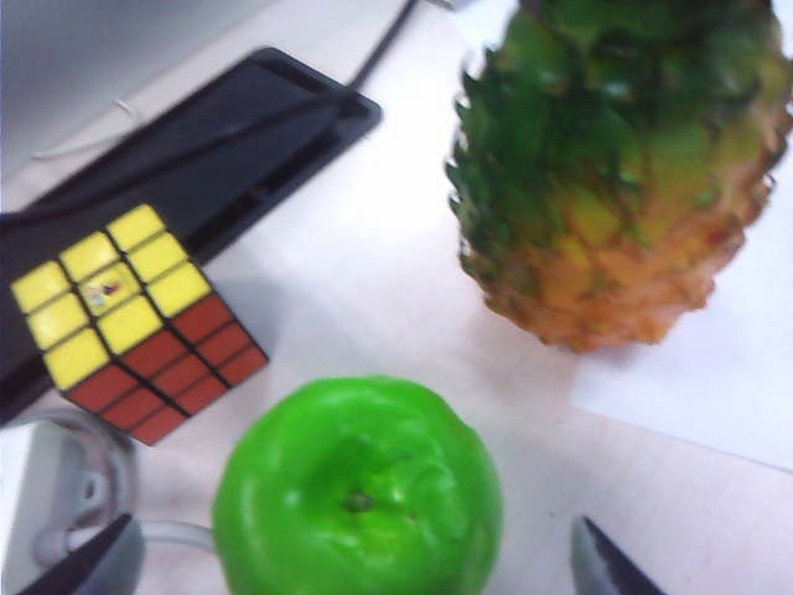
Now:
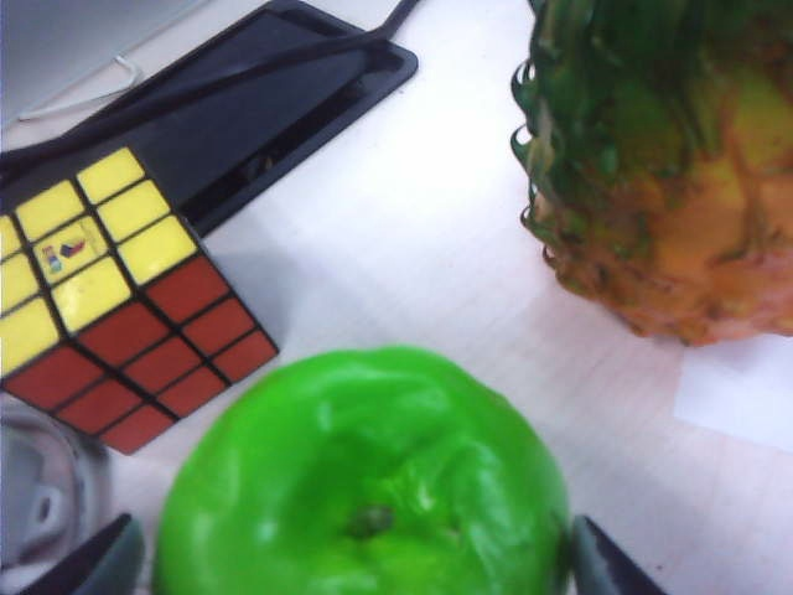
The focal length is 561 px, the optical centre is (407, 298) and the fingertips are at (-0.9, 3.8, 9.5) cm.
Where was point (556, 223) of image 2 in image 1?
[477, 267]
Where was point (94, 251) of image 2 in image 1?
[129, 290]
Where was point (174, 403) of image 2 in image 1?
[187, 404]
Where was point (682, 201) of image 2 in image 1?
[551, 261]
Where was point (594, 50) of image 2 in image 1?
[488, 163]
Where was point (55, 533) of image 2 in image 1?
[99, 507]
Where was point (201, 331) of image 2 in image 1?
[210, 349]
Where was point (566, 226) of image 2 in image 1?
[484, 269]
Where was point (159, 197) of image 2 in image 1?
[177, 247]
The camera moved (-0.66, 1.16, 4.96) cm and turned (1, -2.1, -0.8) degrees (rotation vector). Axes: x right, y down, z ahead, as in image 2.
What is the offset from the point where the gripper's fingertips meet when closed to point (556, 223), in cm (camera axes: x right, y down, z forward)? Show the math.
In image 1: (477, 267)
Lens distortion: small
Without the rotation = (477, 267) rotated by (-1, 2.1, 0.8) degrees = (498, 278)
Parallax in x = 498 - 556 = -58 px
Pixels from centre = 498 - 407 = 91 px
Depth = (focal length · move right - pixels from centre · move ahead) / parallax = (561 · (-0.66) - 91 · 4.96) / (-58) = (-370.26 - 451.36) / (-58) = -821.62 / (-58) = 14.2 cm
Right of the camera = (x - centre x) · depth / focal length = (556 - 407) · 14.2 / 561 = 3.8 cm
Down from the camera = (y - centre y) · depth / focal length = (223 - 298) · 14.2 / 561 = -1.9 cm
Offset = (right, down, depth) - fingertips = (3.8, -1.9, 14.2) - (-0.9, 3.8, 9.5) = (4.7, -5.7, 4.7) cm
Between the fingers? no
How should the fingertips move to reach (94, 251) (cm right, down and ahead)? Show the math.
In image 1: (129, 290)
Lens distortion: small
Without the rotation = (129, 290) rotated by (-1, 2.1, 0.8) degrees = (154, 296)
Parallax in x = 154 - 94 = 60 px
Pixels from centre = 154 - 407 = -253 px
Depth = (focal length · move right - pixels from centre · move ahead) / parallax = (561 · (-0.66) - (-253) · 4.96) / 60 = (-370.26 - (-1254.88)) / 60 = 884.62 / 60 = 14.7 cm
Right of the camera = (x - centre x) · depth / focal length = (94 - 407) · 14.7 / 561 = -8.2 cm
Down from the camera = (y - centre y) · depth / focal length = (251 - 298) · 14.7 / 561 = -1.2 cm
Offset = (right, down, depth) - fingertips = (-8.2, -1.2, 14.7) - (-0.9, 3.8, 9.5) = (-7.3, -5.0, 5.2) cm
Between the fingers? no
